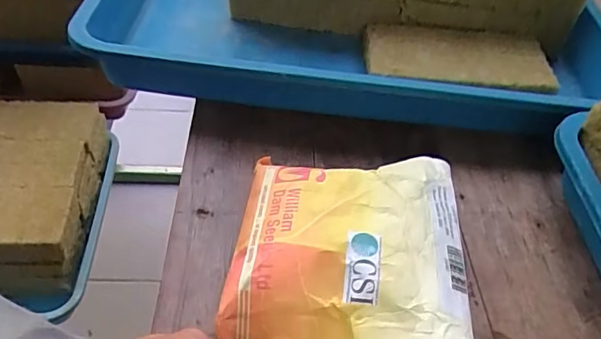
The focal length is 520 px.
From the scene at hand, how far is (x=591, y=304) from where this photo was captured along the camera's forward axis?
0.938 feet

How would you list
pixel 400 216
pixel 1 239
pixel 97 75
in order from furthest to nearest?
pixel 97 75 → pixel 1 239 → pixel 400 216

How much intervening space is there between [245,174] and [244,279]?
0.10 metres

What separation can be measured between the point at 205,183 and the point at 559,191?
234 mm

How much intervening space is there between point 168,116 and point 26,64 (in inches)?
30.01

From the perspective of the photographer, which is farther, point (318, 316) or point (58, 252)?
point (58, 252)

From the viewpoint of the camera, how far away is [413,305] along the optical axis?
0.809 ft

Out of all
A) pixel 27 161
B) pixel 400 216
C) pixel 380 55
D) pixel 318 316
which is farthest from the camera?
pixel 27 161

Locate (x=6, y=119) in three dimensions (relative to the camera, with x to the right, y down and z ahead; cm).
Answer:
(-36.7, -6.2, 65.7)

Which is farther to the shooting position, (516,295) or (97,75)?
(97,75)

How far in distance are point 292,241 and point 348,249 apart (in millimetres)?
29

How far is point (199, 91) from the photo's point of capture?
376mm

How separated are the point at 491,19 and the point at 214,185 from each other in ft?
0.91

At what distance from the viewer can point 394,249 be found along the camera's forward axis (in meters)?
0.26

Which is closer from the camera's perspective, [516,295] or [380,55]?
[516,295]

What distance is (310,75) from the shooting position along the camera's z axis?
13.63 inches

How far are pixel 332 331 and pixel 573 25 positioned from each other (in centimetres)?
35.6

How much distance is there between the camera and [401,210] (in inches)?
11.02

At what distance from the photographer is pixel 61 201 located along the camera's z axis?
570 mm

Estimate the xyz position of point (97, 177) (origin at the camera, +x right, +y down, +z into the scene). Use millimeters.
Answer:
(-263, 10, 679)

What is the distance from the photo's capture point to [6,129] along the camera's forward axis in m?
0.64

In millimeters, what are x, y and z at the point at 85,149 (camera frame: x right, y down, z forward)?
(-264, -24, 645)

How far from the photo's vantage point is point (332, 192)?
0.940ft
